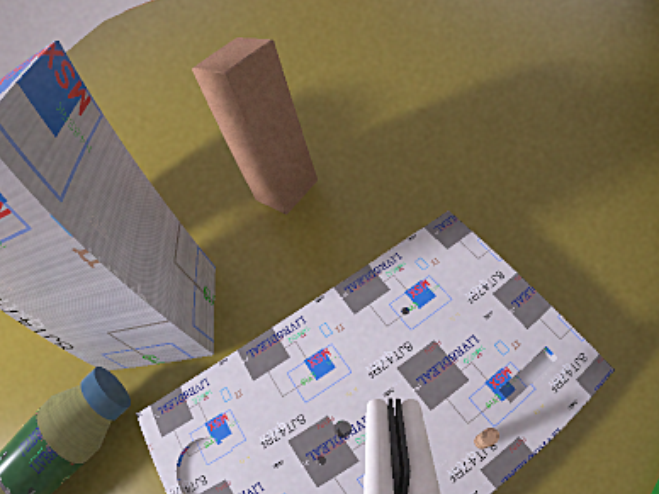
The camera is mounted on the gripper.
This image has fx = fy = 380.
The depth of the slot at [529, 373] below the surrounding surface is 0.3 inches.
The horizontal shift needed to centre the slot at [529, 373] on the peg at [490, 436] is 1.5 inches.
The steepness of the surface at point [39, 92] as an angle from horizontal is 90 deg.
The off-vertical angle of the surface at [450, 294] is 90 deg.
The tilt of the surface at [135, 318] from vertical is 0 deg.
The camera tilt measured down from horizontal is 53 deg.
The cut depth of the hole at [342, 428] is 0.3 inches.
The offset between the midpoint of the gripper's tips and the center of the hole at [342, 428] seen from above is 1.0 inches.
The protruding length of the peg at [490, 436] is 0.8 inches.
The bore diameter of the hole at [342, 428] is 0.3 inches.
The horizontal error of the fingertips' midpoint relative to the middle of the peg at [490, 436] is 1.4 inches.
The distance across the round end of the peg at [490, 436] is 0.3 inches.
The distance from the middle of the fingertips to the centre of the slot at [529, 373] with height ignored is 2.5 inches.
